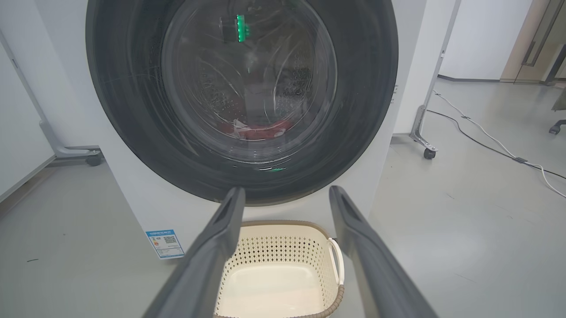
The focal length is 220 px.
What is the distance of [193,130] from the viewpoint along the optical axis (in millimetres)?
390

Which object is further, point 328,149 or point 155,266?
point 155,266

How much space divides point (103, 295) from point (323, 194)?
55.8 cm

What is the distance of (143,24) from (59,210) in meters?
0.81

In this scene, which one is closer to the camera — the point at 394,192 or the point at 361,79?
the point at 361,79

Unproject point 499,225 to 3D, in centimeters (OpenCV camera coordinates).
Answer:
(69.4, 22.0, 66.8)

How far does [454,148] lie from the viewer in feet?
3.63

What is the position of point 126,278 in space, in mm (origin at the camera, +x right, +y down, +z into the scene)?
(-384, 296, 515)

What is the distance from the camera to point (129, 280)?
511mm

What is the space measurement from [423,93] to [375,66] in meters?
0.87

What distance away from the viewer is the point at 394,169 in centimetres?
94.5

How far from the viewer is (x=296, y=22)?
1.112 feet

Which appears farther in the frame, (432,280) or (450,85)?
(450,85)

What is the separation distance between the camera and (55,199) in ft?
2.47

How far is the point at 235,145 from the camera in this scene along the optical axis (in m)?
0.44

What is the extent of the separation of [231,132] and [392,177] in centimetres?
71.5

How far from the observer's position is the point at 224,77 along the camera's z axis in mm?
404

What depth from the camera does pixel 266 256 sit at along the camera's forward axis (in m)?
0.53

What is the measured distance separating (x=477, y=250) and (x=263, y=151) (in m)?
0.67

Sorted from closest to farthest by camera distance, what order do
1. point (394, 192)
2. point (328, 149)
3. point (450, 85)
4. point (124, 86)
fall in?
point (124, 86)
point (328, 149)
point (394, 192)
point (450, 85)

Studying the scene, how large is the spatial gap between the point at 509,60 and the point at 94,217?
3.90 meters

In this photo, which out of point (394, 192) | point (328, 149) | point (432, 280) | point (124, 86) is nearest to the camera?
point (124, 86)

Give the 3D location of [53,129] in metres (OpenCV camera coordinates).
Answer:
(-0.969, -0.118, 0.861)
